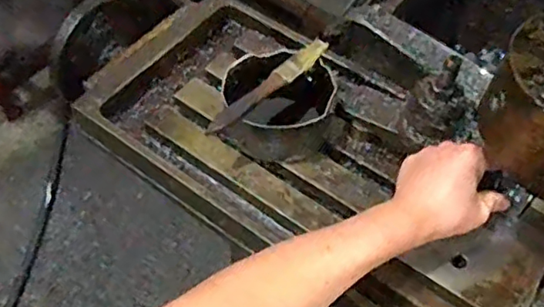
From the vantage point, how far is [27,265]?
4.578 feet

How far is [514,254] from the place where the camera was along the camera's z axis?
0.498m

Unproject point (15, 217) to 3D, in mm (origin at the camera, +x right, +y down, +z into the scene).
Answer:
(-670, 166, 1486)

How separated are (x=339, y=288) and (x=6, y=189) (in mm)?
1367

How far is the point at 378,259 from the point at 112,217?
1.145m

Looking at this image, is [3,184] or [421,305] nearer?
[421,305]

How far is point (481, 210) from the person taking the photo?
464 mm

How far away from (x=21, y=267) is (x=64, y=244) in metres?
0.113

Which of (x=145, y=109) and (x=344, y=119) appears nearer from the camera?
(x=344, y=119)

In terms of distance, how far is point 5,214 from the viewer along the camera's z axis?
4.941 ft

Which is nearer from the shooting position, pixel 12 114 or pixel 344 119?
pixel 344 119

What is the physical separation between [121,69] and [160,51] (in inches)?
2.04

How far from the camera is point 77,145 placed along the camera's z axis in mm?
1529

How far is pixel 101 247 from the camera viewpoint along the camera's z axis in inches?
56.47

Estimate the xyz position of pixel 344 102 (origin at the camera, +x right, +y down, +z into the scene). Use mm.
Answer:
(73, -51, 571)

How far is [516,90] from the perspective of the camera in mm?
388

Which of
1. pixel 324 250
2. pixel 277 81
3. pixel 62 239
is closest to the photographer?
pixel 324 250

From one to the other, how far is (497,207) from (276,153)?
208mm

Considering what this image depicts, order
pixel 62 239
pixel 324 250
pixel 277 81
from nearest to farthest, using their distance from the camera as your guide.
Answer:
pixel 324 250, pixel 277 81, pixel 62 239

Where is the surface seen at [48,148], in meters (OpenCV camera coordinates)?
(-0.624, -0.014, 1.593)

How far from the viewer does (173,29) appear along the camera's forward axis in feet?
2.203

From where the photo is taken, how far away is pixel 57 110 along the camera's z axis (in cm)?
163.8
